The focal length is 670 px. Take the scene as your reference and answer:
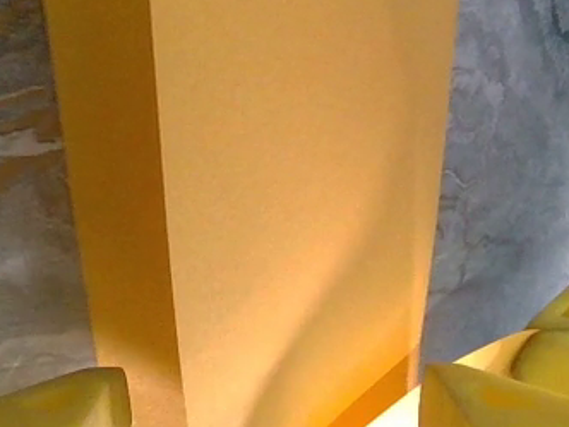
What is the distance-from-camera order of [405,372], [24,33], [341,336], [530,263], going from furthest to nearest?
1. [530,263]
2. [405,372]
3. [341,336]
4. [24,33]

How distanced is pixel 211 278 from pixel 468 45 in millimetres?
102

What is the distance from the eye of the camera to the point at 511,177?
0.223m

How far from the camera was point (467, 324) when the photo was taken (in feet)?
0.777

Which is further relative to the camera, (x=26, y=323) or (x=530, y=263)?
(x=530, y=263)

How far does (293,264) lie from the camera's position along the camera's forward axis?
0.375 ft

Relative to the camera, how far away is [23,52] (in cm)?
7.8

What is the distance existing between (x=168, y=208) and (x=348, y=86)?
0.039 meters

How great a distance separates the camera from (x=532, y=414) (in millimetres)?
77

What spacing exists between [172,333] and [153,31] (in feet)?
0.145

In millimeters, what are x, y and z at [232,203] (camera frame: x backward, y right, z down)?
(-96, -8, -2)

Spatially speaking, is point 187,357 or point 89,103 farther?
point 187,357

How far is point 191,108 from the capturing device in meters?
0.084

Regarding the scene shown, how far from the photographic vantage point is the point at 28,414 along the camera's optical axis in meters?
0.077

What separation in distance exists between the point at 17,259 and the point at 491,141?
0.491 ft

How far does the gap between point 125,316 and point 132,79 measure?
0.123 feet

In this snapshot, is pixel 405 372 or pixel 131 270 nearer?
pixel 131 270

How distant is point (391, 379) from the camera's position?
0.168m

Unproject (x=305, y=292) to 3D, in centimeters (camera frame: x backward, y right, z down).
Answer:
(-12.1, 0.4, 1.4)

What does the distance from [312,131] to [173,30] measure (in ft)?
0.112

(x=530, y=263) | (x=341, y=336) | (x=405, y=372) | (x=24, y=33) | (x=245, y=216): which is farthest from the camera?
(x=530, y=263)

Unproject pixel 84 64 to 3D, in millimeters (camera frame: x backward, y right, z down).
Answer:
(-78, -24, -18)

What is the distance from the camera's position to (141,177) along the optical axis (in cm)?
8.6
